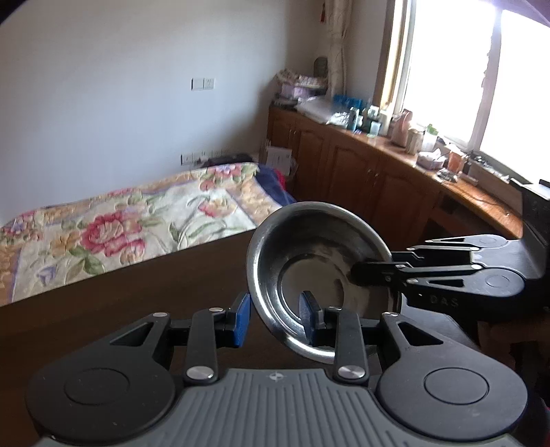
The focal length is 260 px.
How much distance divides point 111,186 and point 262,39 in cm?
156.9

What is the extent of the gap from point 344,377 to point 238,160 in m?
1.99

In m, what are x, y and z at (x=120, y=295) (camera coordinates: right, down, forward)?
(-0.166, 0.061, 0.230)

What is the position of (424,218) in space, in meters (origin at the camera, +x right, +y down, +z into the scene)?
(0.695, -0.095, 1.078)

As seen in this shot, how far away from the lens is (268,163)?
1924 mm

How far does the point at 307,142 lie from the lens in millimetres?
1655

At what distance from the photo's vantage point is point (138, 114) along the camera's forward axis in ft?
4.61

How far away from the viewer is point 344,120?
4.778 feet

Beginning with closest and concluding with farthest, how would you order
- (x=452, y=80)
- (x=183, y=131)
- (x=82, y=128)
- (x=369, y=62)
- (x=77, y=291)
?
(x=77, y=291), (x=452, y=80), (x=82, y=128), (x=369, y=62), (x=183, y=131)

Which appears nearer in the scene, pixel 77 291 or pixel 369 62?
pixel 77 291

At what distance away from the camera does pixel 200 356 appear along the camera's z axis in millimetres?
69

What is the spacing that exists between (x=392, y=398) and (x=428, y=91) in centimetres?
183.4

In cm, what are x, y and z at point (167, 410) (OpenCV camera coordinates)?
(-2.6, 4.0, 4.6)

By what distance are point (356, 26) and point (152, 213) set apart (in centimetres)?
182.1

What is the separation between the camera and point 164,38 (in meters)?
1.16

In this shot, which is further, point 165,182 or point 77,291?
point 165,182

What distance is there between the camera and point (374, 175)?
1280 millimetres

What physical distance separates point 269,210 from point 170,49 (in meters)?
1.33

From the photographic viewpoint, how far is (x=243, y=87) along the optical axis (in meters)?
1.69

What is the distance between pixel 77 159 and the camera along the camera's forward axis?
130.4cm

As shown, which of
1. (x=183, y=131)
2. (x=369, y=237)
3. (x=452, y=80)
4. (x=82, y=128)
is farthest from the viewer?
(x=183, y=131)

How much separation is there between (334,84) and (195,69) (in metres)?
1.00

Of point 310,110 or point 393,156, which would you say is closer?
point 393,156
